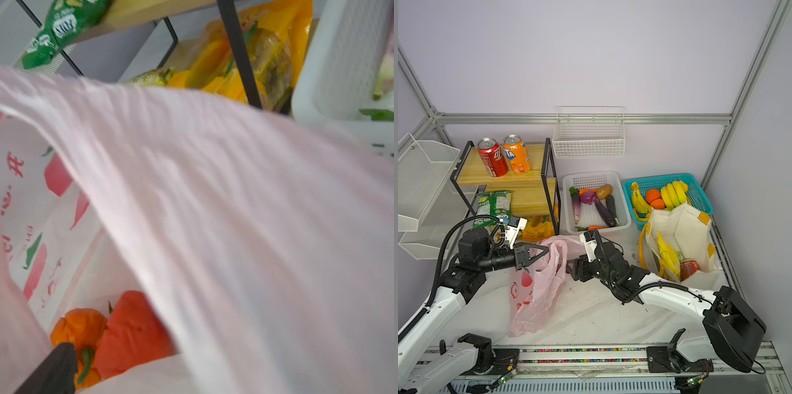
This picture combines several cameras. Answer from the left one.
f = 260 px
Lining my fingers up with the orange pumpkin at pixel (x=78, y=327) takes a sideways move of 82 millimeters left.
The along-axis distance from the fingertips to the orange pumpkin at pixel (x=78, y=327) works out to 124 millimeters.
